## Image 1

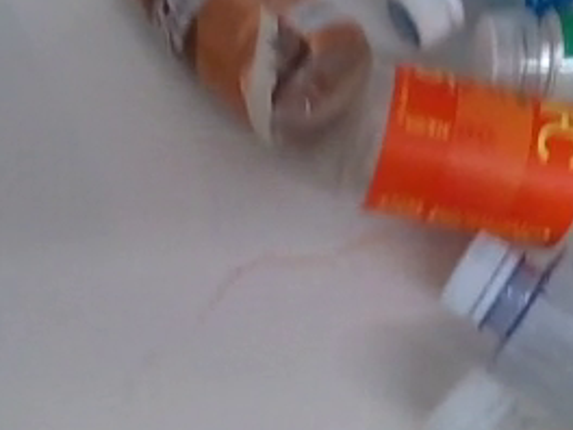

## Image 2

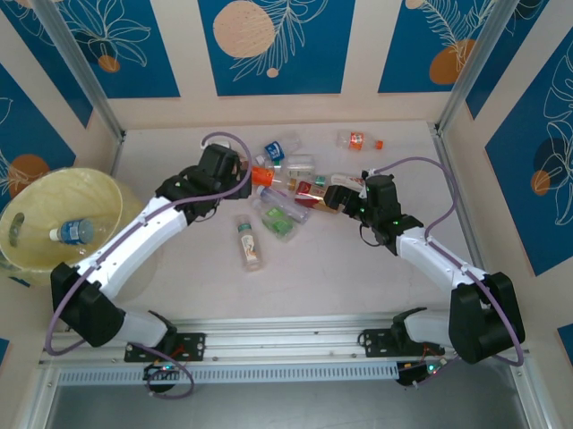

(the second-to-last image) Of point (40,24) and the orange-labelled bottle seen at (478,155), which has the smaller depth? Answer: orange-labelled bottle seen at (478,155)
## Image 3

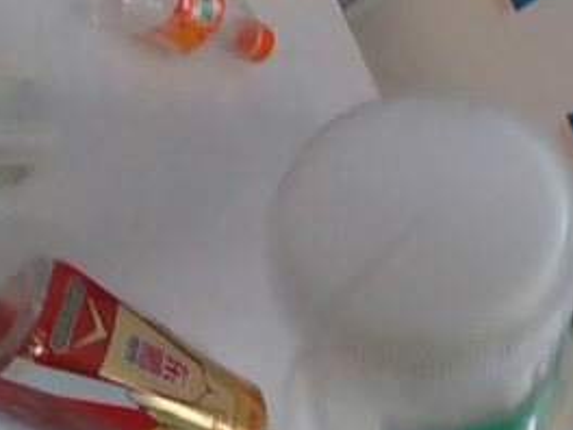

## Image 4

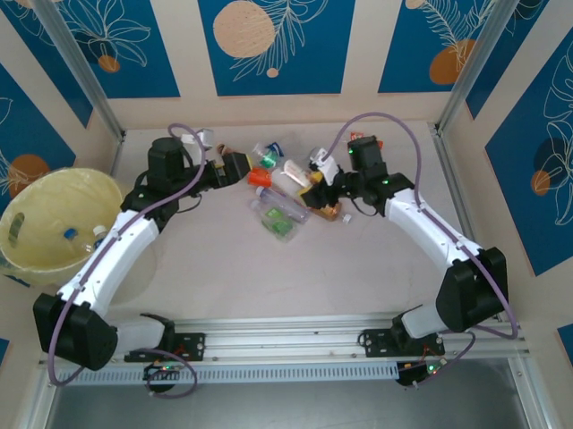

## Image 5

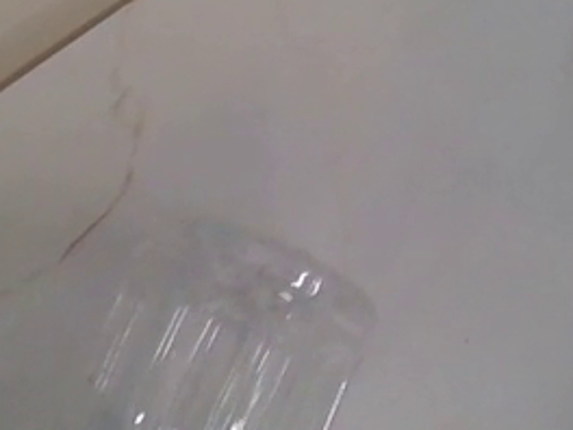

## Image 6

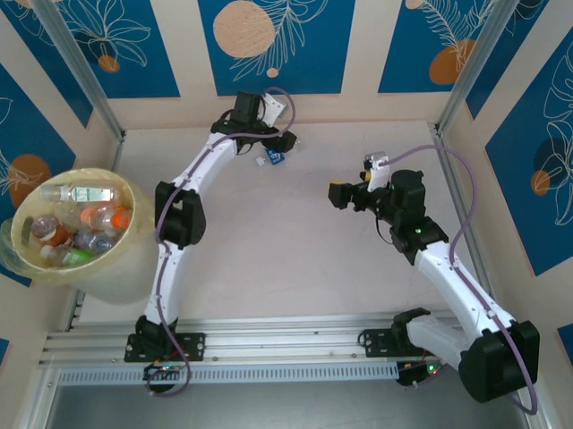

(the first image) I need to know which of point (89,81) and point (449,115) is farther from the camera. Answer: point (89,81)
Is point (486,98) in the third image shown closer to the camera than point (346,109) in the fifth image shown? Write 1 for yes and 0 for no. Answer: 0
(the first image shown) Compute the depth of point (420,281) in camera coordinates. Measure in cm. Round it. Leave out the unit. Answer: 35
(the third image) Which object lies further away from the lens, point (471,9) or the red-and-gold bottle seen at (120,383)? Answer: point (471,9)
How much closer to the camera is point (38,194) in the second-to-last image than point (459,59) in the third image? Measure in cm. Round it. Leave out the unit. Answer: 56
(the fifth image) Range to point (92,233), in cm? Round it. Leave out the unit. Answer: 28
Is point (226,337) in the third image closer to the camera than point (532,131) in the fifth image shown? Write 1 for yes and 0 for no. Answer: 0
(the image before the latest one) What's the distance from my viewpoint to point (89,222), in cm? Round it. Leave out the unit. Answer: 28
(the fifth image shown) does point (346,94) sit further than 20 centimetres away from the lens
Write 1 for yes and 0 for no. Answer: 1
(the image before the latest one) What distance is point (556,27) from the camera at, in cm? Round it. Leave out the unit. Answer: 33
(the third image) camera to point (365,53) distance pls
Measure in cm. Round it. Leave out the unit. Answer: 91
